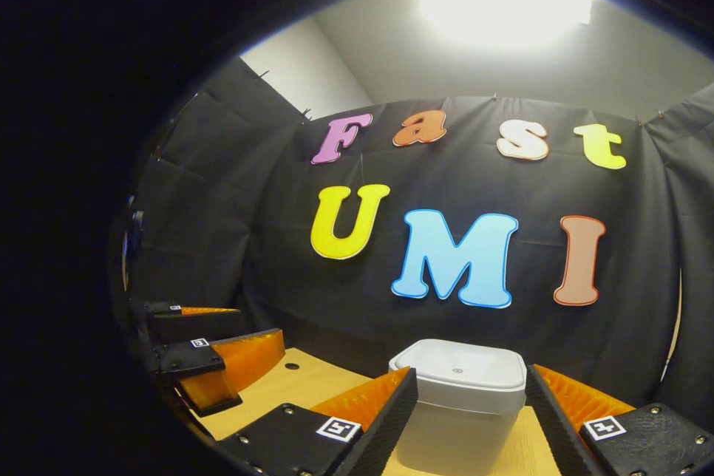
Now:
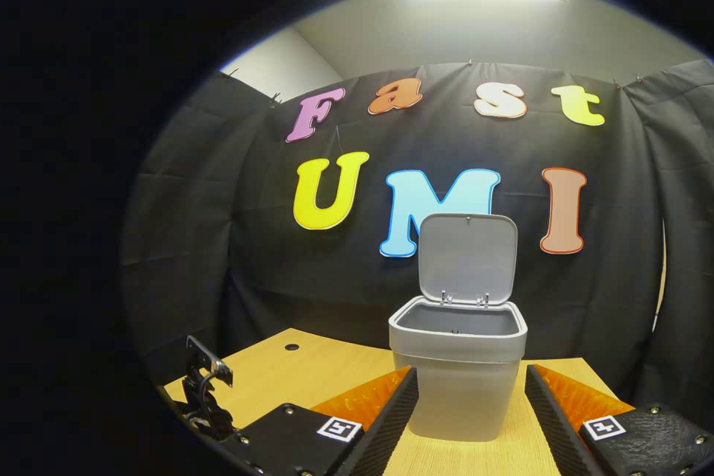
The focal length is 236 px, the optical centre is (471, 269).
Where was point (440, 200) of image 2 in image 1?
[456, 244]
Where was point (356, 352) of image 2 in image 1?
[356, 380]
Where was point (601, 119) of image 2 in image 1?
[622, 161]
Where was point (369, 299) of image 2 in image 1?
[376, 335]
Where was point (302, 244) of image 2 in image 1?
[316, 270]
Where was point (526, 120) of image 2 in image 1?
[548, 162]
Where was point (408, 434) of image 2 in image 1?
[395, 463]
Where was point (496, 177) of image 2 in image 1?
[514, 223]
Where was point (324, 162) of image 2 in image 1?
[346, 190]
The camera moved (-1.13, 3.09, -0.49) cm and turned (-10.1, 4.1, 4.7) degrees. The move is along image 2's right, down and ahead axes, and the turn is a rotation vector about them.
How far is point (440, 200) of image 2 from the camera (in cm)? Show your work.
In image 1: (456, 244)
Lens distortion: too large to triangulate
Depth ≈ 64.9 cm
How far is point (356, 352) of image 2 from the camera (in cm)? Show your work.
In image 1: (356, 380)
Lens distortion: too large to triangulate
Depth ≈ 65.5 cm
